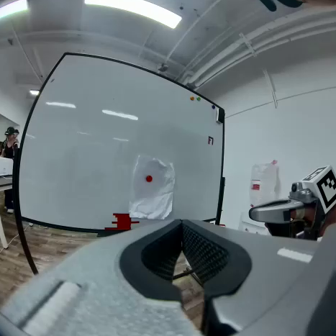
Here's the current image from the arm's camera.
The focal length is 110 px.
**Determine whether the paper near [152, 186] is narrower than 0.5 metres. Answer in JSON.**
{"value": true}

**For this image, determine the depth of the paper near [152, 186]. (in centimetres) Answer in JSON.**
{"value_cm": 52.8}

